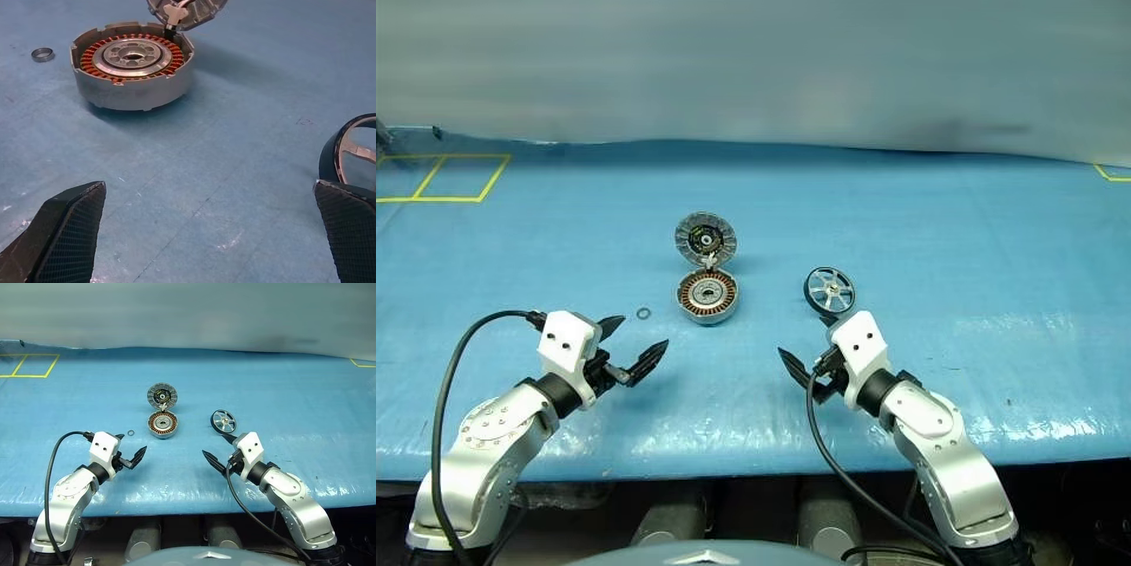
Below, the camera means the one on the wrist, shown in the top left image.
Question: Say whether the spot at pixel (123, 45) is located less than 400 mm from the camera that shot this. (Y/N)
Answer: Y

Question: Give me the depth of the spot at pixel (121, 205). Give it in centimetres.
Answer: Approx. 17.9 cm

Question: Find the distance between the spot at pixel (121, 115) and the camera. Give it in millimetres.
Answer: Approx. 237 mm

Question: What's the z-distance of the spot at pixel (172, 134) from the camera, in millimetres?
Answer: Approx. 224 mm

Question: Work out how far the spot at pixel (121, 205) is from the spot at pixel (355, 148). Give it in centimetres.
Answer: Approx. 13.4 cm

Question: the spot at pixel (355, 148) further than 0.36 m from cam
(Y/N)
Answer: N

